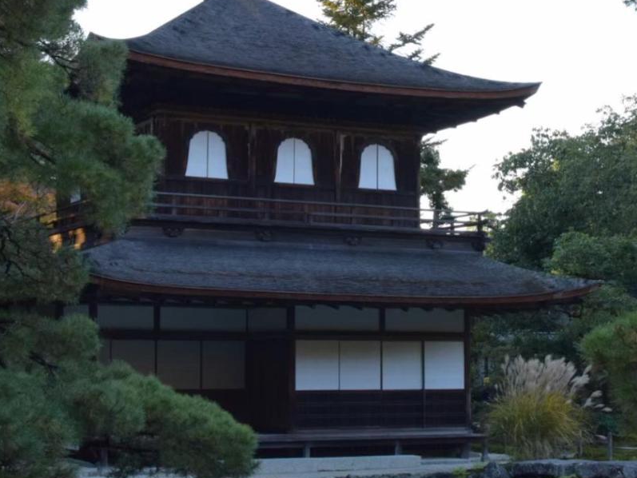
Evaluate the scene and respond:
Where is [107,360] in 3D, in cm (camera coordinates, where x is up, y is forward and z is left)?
(-158, 1594, 274)

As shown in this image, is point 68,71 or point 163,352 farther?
point 163,352

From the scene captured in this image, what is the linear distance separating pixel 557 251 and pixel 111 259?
32.6 ft

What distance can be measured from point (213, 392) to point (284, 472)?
6.94ft

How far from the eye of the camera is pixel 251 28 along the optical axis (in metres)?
18.8

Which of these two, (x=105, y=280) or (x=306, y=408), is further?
(x=306, y=408)

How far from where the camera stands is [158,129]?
16850 millimetres

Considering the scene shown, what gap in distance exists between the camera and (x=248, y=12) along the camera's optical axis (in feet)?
63.8

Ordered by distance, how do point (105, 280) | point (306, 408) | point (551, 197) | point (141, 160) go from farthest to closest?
1. point (551, 197)
2. point (306, 408)
3. point (105, 280)
4. point (141, 160)

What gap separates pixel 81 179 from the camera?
7879 mm

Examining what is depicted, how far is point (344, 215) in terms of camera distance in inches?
688

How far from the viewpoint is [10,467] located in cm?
705

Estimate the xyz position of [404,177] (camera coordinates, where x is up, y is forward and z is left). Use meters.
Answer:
(0.95, 18.48, -1.33)

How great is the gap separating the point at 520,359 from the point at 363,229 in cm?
302

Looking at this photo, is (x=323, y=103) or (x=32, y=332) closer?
(x=32, y=332)

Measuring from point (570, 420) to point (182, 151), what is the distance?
266 inches

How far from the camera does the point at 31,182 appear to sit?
8134 mm

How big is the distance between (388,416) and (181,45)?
5950 millimetres

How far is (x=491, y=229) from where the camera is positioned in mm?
26252

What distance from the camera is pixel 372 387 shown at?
17.1 meters

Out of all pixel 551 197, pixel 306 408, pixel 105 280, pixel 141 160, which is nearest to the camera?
pixel 141 160

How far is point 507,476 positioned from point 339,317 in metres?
3.22

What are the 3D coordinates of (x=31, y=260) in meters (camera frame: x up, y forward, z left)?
(-0.15, 8.66, 2.03)
